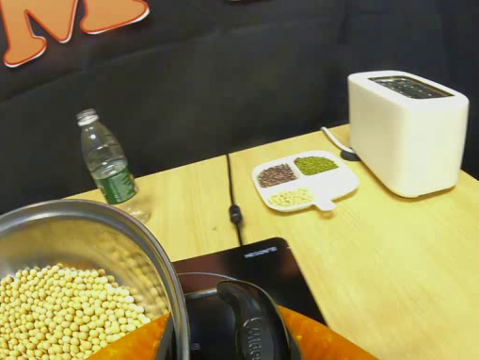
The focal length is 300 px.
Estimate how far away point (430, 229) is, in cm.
31.2
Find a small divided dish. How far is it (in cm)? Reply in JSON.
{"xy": [285, 183], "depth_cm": 48.4}
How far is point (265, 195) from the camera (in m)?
0.47
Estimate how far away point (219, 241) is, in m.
0.42
